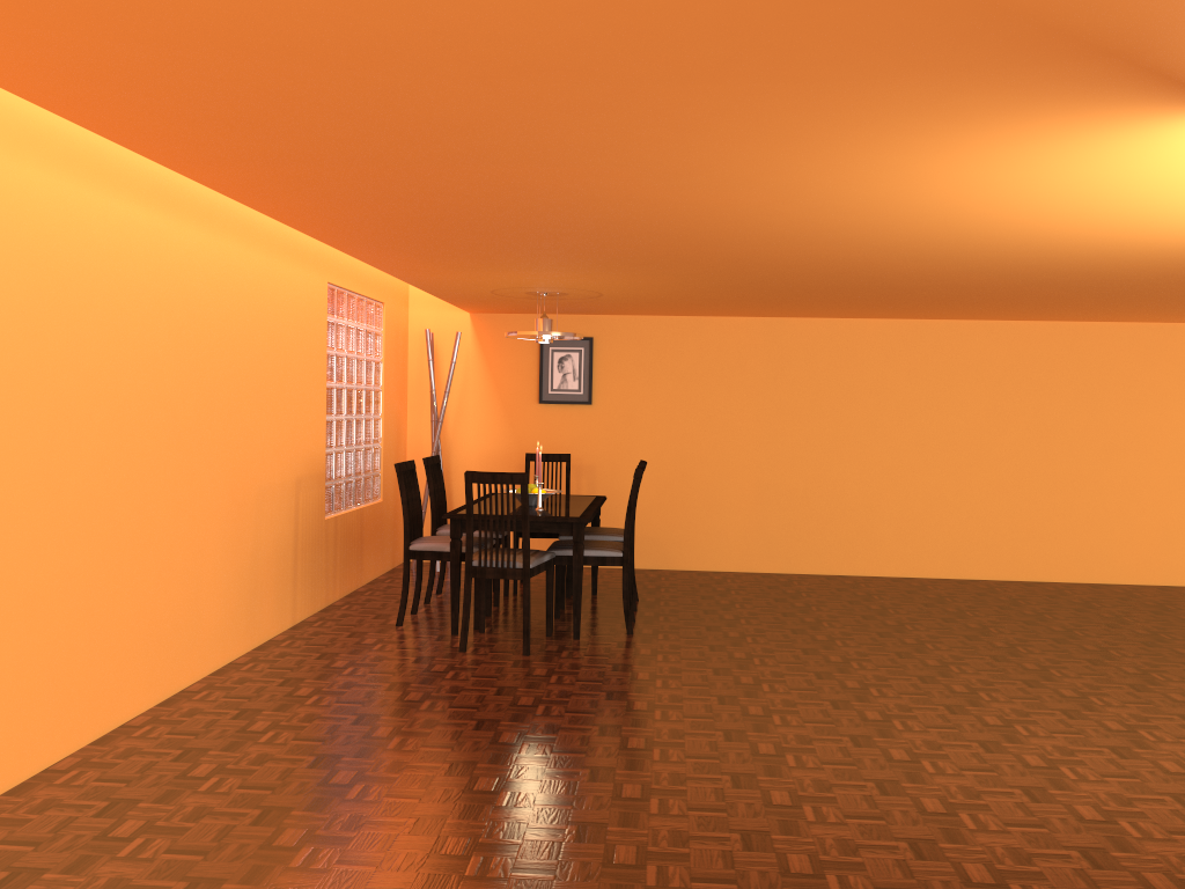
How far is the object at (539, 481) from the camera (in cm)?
508.0
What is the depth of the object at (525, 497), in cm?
535.1
